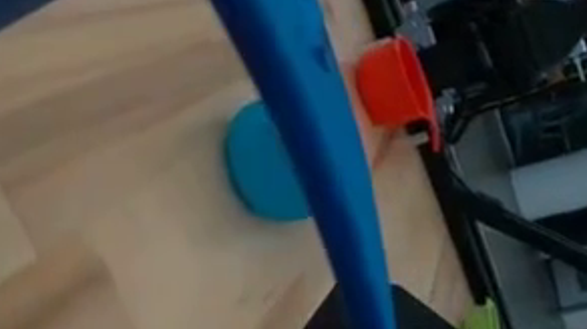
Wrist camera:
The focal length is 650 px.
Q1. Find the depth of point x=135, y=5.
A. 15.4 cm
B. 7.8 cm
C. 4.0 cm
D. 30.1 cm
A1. D

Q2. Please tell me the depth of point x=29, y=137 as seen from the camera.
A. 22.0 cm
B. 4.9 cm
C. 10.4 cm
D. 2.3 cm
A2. A

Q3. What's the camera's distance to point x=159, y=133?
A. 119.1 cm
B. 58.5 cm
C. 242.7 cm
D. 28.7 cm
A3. D

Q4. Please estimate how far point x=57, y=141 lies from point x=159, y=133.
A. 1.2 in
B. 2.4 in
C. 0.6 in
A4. B

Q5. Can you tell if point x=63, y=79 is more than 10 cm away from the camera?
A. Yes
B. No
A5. A

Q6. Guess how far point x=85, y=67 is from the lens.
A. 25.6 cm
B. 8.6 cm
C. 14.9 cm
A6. A

